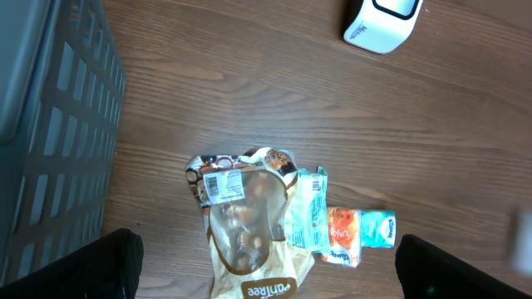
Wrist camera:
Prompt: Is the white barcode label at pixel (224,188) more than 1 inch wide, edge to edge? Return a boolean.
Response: true

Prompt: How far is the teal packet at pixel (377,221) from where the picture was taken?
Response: 15.7 inches

